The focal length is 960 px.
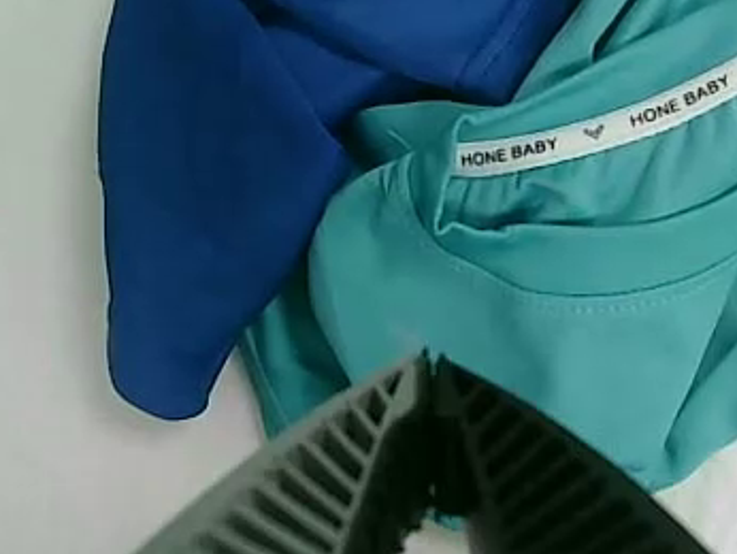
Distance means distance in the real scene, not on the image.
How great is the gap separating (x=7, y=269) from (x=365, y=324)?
170 mm

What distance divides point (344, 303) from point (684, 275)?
99mm

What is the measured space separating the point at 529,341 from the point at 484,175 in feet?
0.154

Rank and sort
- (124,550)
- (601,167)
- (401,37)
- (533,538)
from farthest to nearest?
(124,550), (401,37), (601,167), (533,538)

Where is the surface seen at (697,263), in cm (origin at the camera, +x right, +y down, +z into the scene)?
(8.9, -0.3, 25.3)

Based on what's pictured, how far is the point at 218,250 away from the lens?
11.90 inches

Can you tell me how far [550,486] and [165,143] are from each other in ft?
0.760

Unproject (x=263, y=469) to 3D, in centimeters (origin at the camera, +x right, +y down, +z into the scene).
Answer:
(-1.1, 2.1, 10.8)

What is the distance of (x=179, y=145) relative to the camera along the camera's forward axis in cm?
30.8

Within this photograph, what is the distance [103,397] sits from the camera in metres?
0.367

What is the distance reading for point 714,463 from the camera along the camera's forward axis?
0.939ft

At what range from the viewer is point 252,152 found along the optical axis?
29.5 centimetres

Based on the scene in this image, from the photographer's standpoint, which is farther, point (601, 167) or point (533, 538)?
point (601, 167)

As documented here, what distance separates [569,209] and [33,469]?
9.02 inches

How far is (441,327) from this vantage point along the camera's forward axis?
0.904 ft

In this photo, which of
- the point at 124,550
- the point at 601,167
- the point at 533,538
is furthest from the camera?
the point at 124,550

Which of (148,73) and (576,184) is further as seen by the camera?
(148,73)

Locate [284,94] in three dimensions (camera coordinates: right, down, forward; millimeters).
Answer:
(-25, -55, 290)

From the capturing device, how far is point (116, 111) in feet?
1.062

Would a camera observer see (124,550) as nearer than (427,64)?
No

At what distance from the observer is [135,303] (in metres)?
0.313

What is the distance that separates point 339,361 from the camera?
11.50 inches

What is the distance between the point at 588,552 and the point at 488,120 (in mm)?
176
